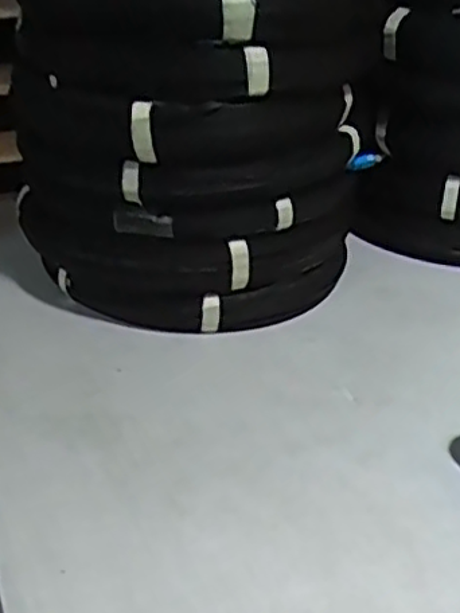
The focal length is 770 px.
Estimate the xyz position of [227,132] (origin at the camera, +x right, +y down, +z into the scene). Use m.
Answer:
(-0.001, -0.120, 0.550)

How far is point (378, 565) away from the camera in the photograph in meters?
0.440

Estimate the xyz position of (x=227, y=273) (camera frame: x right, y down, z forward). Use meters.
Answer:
(-0.001, -0.025, 0.614)

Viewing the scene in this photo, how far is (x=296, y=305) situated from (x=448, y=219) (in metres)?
0.183

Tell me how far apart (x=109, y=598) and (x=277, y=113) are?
346mm

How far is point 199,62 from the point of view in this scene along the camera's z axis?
0.517 metres

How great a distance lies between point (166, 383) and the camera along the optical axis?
587mm

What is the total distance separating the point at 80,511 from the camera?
475 mm

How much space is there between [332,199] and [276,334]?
120 millimetres

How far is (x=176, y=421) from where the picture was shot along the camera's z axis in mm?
549

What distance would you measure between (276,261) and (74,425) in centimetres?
20.6

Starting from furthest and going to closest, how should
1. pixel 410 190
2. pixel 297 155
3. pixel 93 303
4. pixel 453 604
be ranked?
pixel 410 190
pixel 93 303
pixel 297 155
pixel 453 604

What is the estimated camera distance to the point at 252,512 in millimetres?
472

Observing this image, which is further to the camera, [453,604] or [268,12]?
[268,12]

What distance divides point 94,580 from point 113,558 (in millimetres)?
18

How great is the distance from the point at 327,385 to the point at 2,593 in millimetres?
270

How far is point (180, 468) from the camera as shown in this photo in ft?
1.681

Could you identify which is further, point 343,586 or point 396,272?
point 396,272

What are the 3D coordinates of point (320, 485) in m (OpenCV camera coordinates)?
(0.059, 0.116, 0.493)

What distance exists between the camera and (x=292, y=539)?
451 mm

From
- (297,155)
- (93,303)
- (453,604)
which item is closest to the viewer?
(453,604)

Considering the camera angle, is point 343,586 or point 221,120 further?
point 221,120

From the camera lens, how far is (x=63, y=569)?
43.5 centimetres
